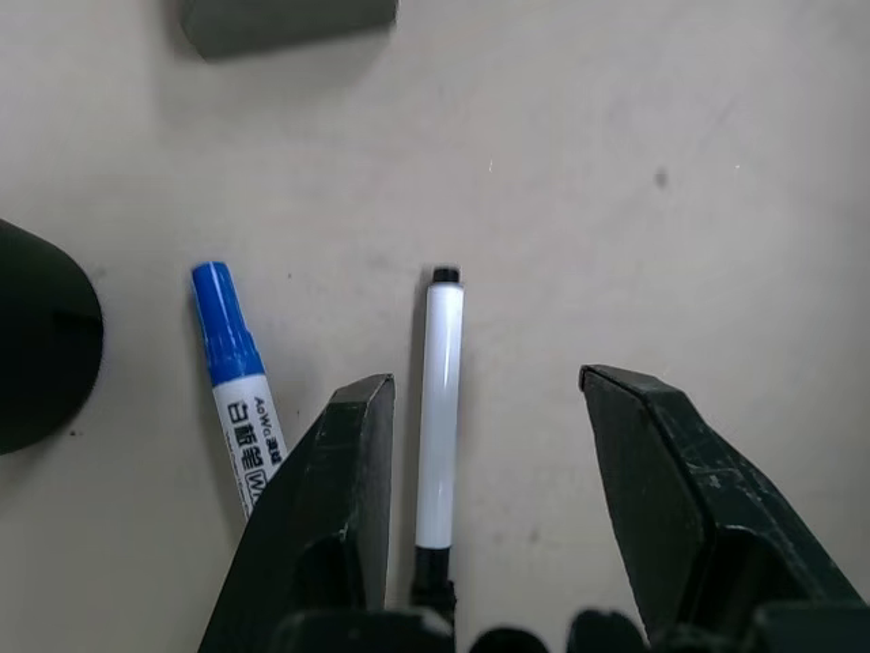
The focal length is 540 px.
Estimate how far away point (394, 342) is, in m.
0.144
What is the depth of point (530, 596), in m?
0.139
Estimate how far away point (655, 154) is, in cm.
15.3
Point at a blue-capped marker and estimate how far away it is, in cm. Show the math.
Pixel: (242, 397)
Endpoints: (214, 393), (265, 379)
Size in pixels = √((265 − 214)² + (393 − 379)²) = 53 px
Physical size ≈ 1.3 cm
Distance from the camera = focal length × physical size ÷ size in pixels = 540 × 1.3 ÷ 53 = 13.2 cm
